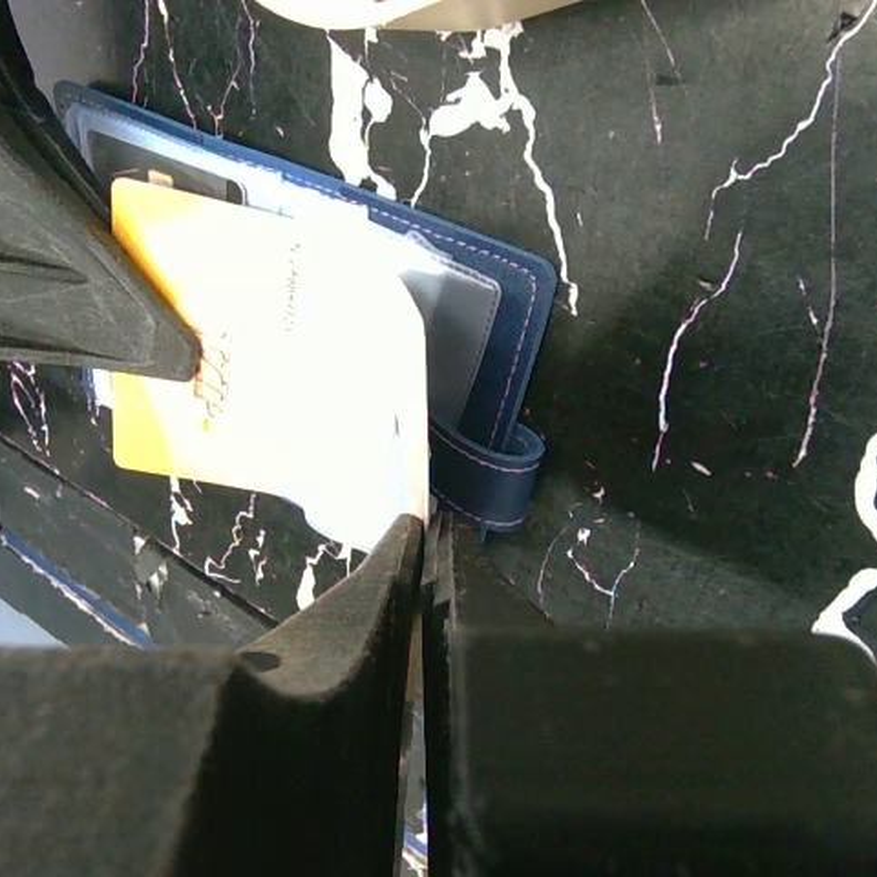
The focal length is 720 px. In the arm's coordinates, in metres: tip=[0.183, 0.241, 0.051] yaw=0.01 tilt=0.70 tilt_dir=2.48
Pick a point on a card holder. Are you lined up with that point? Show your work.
Card holder: at (485, 455)
Where the gripper would land if it went straight down: (494, 472)
Gap right in the picture ≈ -0.002 m
Gap up in the picture ≈ 0.004 m
Picture right, in the arm's axes = (cos(yaw), sin(yaw)) = (cos(0.01), sin(0.01)) = (1.000, 0.010)
Picture up, in the arm's axes = (-sin(yaw), cos(yaw)) = (-0.010, 1.000)
Move = gap right × picture right + gap up × picture up = -0.002 × (1.000, 0.010) + 0.004 × (-0.010, 1.000) = (-0.002, 0.004) m
Target = tip + move = (0.183, 0.241) + (-0.002, 0.004) = (0.181, 0.245) m
Length of the move = √((-0.002)² + 0.004²) = 0.004 m
Lined up (within 0.02 m)? 0.004 < 0.02, so yes
